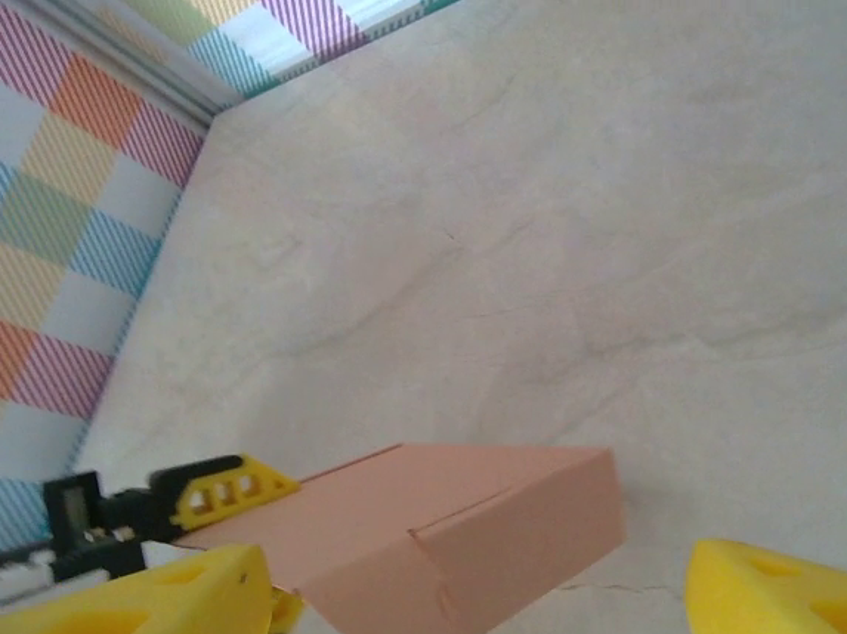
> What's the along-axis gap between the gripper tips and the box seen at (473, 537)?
7.1 cm
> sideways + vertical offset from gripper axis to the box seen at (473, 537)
right 0.1 cm, then down 6.0 cm
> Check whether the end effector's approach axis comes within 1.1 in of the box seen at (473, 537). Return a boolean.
false
